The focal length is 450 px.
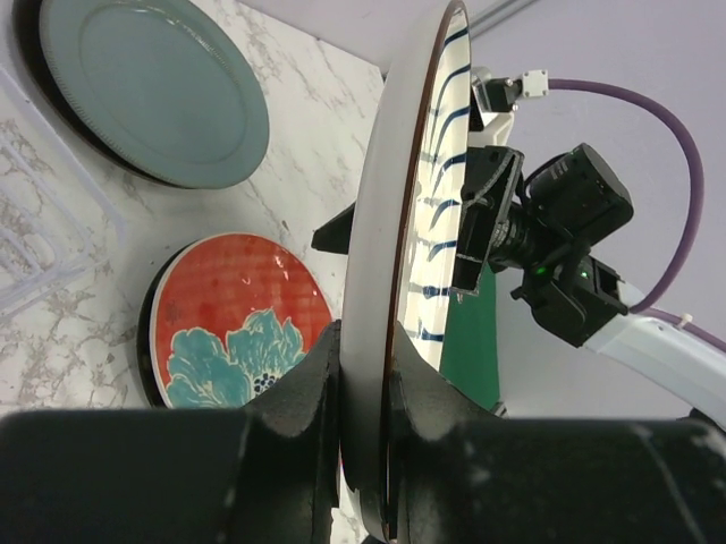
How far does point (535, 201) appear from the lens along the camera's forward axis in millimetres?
355

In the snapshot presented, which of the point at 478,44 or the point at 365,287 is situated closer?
the point at 365,287

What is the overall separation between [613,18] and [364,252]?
851 mm

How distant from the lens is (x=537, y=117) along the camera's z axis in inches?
31.97

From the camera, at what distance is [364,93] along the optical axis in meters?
0.815

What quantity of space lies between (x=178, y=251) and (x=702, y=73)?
788mm

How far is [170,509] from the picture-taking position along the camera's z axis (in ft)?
0.099

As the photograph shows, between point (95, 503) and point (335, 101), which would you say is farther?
point (335, 101)

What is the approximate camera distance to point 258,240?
456mm

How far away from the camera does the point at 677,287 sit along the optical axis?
2.412ft

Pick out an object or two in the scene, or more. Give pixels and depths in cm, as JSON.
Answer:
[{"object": "red plate", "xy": [233, 329], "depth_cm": 42.2}, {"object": "grey-teal plate", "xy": [153, 96], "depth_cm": 42.0}]

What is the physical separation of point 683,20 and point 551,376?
2.088ft

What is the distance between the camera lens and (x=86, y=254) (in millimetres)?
355

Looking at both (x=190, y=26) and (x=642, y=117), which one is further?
(x=642, y=117)

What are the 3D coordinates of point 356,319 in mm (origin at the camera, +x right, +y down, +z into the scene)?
(-3, 10, 100)

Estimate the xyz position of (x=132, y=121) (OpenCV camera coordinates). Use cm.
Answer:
(-21.1, -13.5, 39.1)

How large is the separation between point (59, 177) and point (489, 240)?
34.0cm

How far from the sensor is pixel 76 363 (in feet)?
1.076
